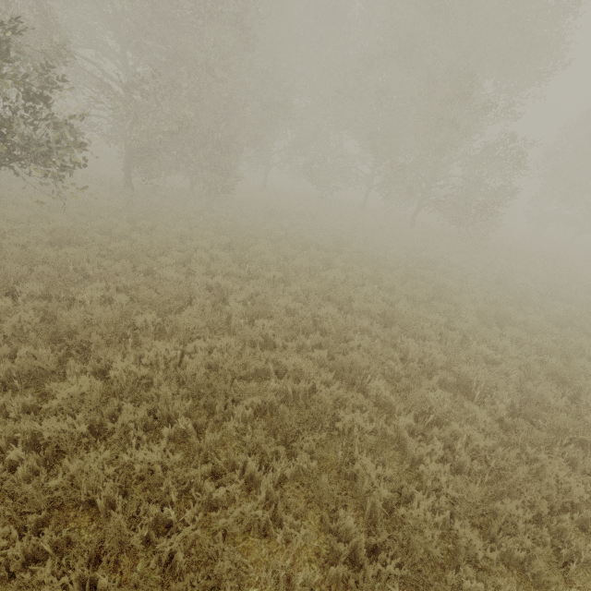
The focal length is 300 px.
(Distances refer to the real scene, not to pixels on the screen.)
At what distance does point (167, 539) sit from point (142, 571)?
34 centimetres

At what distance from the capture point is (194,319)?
6.34 m

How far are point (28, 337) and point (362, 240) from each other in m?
14.2

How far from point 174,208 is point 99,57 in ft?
40.9

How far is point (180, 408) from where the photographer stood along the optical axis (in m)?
4.37

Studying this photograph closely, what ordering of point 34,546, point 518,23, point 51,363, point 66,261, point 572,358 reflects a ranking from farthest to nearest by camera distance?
point 518,23 → point 66,261 → point 572,358 → point 51,363 → point 34,546

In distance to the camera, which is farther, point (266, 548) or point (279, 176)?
point (279, 176)

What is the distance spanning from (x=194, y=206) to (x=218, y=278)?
10412mm

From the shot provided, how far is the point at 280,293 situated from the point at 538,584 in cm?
715

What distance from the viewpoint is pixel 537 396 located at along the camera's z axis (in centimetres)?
565

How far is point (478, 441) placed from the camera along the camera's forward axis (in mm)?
4391

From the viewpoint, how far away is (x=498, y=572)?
3.15m

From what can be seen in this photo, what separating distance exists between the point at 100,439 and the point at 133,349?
6.82 feet

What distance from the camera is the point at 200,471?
143 inches

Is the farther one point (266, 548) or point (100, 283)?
point (100, 283)

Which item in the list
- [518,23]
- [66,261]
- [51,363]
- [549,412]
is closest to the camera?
[51,363]

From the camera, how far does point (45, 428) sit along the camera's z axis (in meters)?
3.59

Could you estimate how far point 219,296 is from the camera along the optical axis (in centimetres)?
823

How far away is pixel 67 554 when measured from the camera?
2977 millimetres

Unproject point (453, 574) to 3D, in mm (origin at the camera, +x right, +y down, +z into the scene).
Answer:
(1674, 2952, 3123)

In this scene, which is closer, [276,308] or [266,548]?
[266,548]

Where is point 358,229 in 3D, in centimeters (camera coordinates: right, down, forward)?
(407, -425, 1900)

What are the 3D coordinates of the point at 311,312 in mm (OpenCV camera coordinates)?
(428, 453, 7828)
